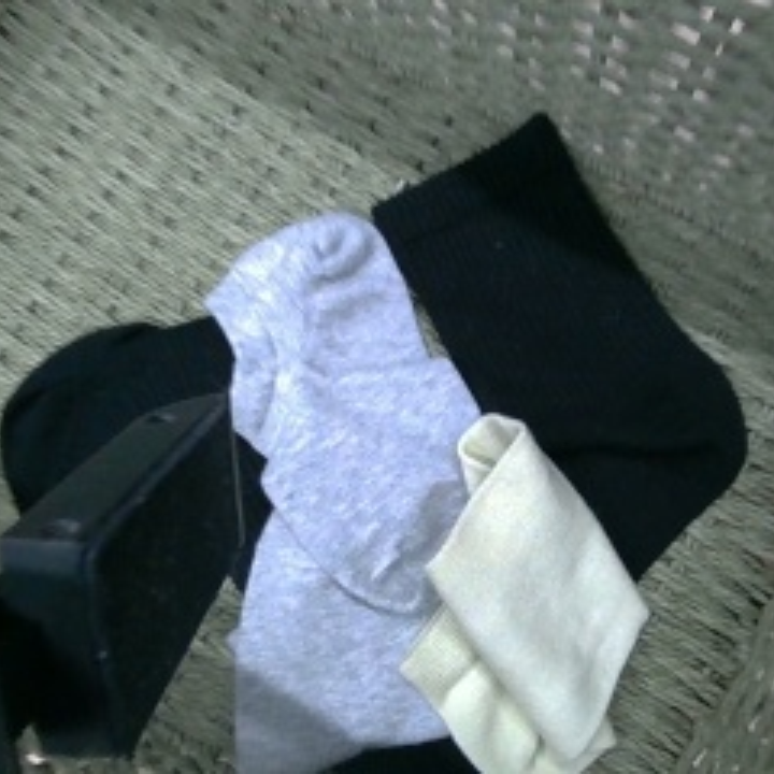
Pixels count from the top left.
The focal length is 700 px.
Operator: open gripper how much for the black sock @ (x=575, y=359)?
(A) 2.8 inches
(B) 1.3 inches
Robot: (A)
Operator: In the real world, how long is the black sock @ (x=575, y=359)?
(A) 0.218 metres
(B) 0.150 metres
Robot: (B)
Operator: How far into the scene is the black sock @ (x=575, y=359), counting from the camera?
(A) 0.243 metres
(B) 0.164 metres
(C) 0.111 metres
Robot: (A)
